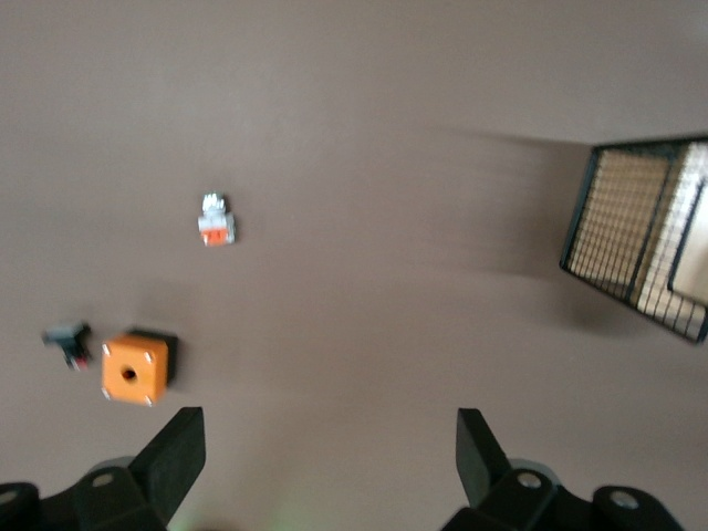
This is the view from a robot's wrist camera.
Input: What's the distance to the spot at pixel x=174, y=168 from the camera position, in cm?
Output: 55.8 cm
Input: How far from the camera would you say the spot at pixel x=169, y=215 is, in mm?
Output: 573 mm
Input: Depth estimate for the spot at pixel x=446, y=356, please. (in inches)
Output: 23.5 in
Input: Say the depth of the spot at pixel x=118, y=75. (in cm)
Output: 53.5 cm
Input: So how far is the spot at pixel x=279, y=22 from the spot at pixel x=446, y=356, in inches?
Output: 18.8 in
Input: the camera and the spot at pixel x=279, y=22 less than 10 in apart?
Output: No
